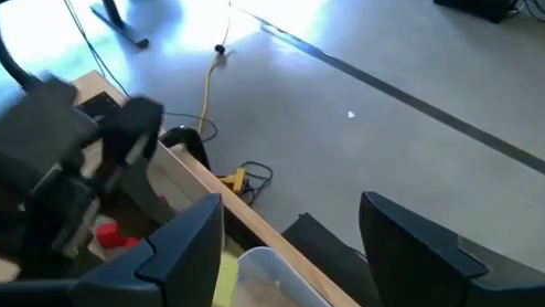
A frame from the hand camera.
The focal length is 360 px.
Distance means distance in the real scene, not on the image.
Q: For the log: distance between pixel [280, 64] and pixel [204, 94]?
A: 0.49 meters.
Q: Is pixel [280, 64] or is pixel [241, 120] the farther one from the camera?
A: Pixel [280, 64].
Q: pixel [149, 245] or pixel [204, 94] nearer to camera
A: Pixel [149, 245].
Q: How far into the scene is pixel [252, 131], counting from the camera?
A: 1.77 meters.
